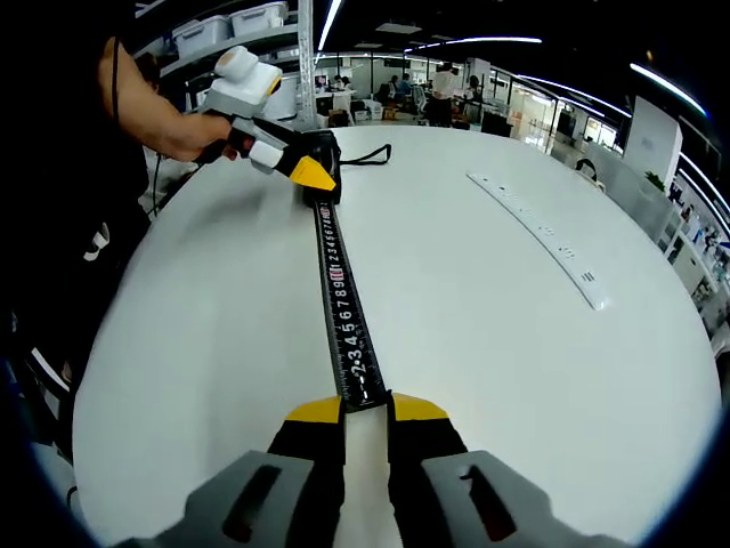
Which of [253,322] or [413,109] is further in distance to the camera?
[413,109]

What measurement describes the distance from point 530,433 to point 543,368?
0.051 meters

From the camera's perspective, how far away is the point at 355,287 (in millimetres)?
181

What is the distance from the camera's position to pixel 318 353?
5.86 inches

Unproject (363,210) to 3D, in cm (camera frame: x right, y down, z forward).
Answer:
(-0.7, -8.0, 26.6)

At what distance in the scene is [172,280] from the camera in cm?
19.3

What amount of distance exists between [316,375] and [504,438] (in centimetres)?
12.4

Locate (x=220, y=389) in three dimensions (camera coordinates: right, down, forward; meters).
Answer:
(-0.098, 0.072, 0.125)

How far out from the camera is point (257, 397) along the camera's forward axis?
0.125 metres

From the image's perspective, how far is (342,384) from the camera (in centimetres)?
12.1

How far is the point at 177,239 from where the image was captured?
0.799 ft

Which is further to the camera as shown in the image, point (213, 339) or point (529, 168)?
point (529, 168)

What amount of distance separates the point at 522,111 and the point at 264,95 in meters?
6.195

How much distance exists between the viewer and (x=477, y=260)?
8.25 inches

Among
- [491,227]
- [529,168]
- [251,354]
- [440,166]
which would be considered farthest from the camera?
[529,168]

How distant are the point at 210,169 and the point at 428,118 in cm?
449.5

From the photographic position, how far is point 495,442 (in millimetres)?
104

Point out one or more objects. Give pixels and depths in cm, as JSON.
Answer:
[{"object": "blade", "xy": [343, 303], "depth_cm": 16.7}]
